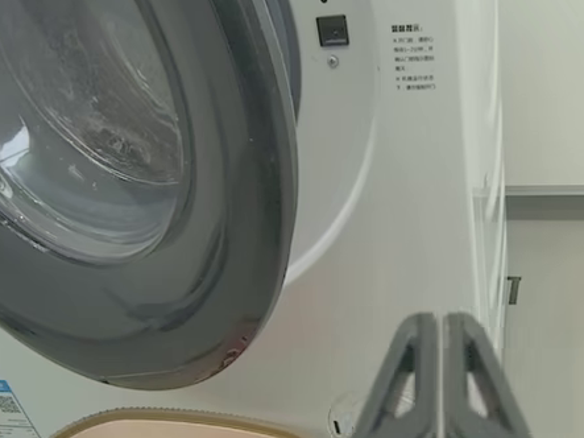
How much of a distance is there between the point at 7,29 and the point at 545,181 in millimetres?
819

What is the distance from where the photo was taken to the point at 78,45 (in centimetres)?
58.8

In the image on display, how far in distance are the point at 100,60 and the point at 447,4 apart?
295 millimetres

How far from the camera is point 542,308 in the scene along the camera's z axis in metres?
0.897

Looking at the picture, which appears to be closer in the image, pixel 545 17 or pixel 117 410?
pixel 117 410

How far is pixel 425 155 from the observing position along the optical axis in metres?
0.480

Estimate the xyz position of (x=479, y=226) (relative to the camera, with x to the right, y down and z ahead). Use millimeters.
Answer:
(153, 3, 525)

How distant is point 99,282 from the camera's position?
53.7 cm

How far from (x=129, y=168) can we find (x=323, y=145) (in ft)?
0.605

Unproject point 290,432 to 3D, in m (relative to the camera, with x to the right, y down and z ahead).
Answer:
(-0.004, 0.184, 0.556)

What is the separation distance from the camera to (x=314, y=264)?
55.2 cm

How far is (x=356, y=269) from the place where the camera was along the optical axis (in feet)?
1.776

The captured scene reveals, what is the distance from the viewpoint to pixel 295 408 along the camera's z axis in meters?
0.633

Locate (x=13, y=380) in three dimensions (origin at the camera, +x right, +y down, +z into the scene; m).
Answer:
(-0.292, 0.173, 0.729)

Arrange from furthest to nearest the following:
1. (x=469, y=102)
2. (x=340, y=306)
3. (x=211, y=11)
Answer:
(x=340, y=306), (x=469, y=102), (x=211, y=11)

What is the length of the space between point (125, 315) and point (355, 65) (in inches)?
9.81

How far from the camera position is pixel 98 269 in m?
0.541

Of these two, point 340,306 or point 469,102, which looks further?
point 340,306

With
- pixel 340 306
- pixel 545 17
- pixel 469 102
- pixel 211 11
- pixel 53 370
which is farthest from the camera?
pixel 545 17

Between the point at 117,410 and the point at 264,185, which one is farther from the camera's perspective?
the point at 117,410

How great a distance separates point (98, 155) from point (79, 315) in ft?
0.492

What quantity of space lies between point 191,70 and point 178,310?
0.169 metres

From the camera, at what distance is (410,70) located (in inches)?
18.06
